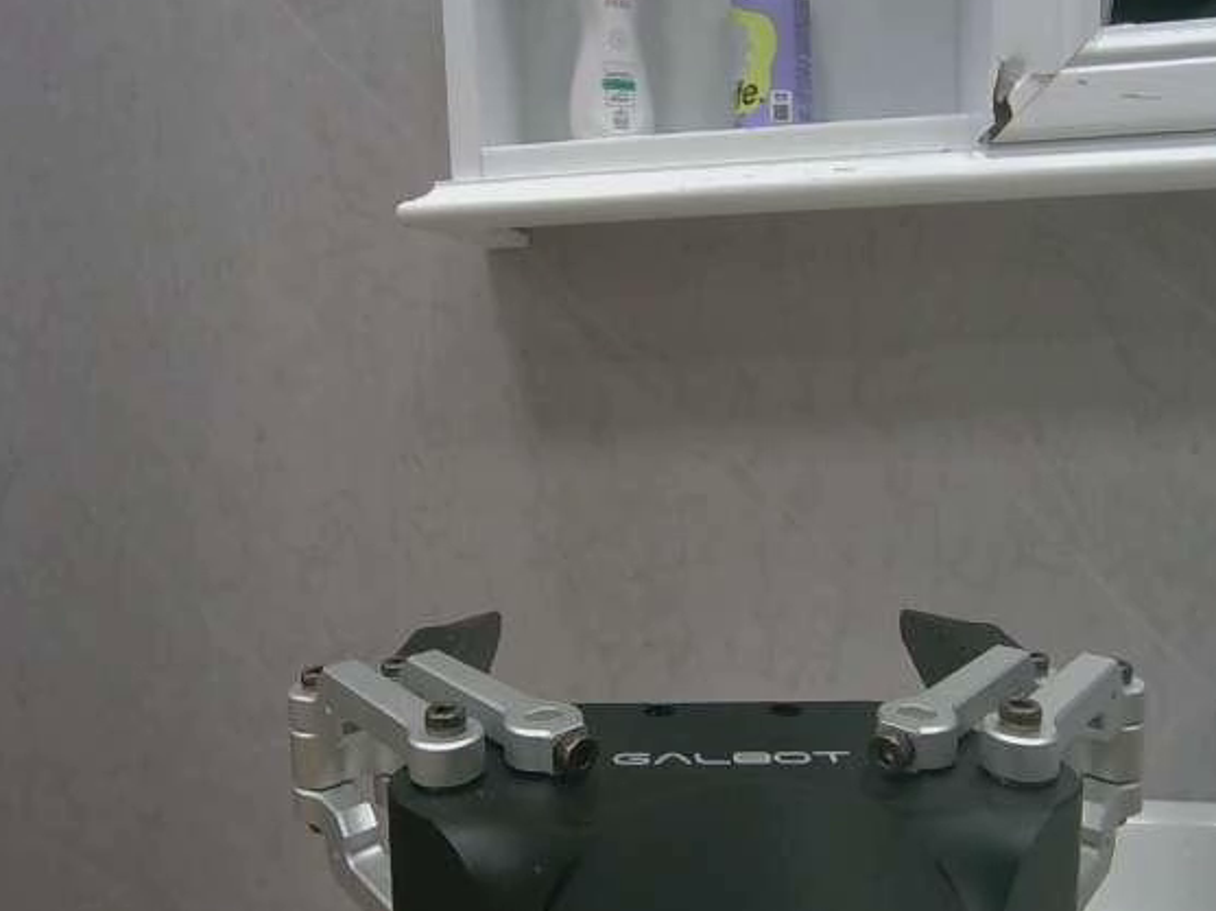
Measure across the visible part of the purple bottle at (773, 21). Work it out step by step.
Physical size ≈ 4.1 cm
Edges: (734, 23), (808, 21)
Size in pixels = √((808 − 734)² + (23 − 21)²) = 74 px
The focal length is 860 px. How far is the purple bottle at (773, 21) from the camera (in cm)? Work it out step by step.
Distance from the camera = focal length × physical size / size in pixels = 860 × 4.1 / 74 = 47.6 cm
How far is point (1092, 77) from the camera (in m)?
0.40
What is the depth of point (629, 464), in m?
0.56
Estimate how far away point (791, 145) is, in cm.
43.6
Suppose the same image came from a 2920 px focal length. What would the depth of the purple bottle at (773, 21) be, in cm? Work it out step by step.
Distance from the camera = focal length × physical size / size in pixels = 2920 × 4.1 / 74 = 161.8 cm
